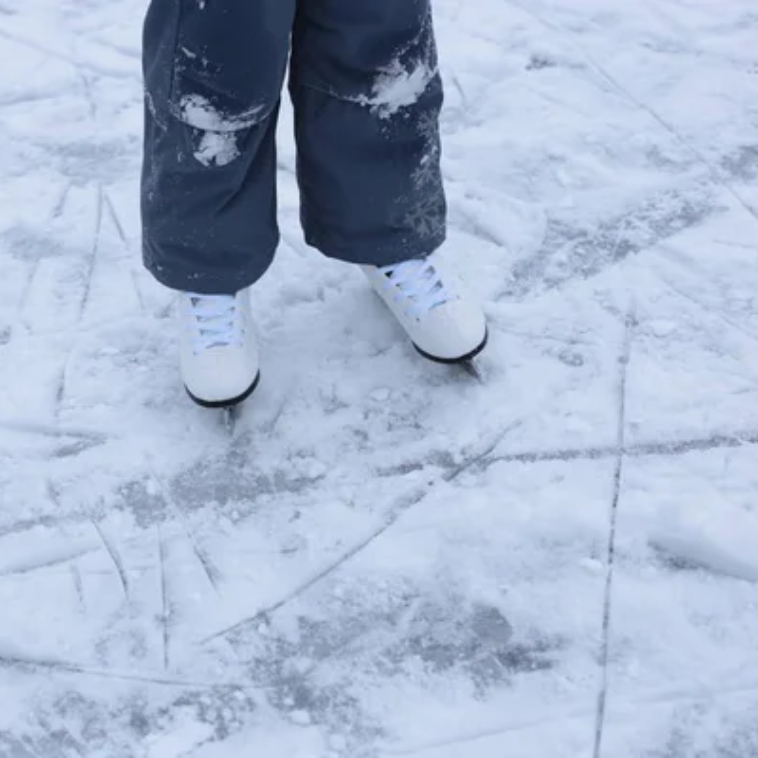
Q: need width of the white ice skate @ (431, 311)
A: About 7.3 centimetres, judging by the image.
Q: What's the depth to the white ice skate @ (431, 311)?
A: About 185.0 centimetres from the camera.
